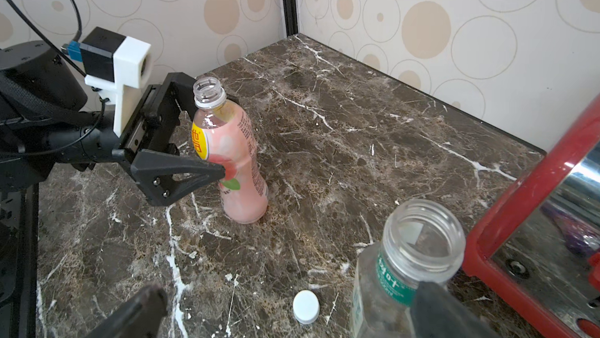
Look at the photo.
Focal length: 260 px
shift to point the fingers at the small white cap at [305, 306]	Right: 2 centimetres, then down: 19 centimetres.
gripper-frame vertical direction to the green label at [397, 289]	Down.
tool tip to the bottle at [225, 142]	21 centimetres.
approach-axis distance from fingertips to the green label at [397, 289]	4 centimetres.
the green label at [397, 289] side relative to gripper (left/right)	Right.
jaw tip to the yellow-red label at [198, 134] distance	22 centimetres.
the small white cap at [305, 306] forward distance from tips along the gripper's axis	13 centimetres.
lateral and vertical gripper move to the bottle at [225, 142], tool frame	Left: 7 centimetres, then down: 3 centimetres.
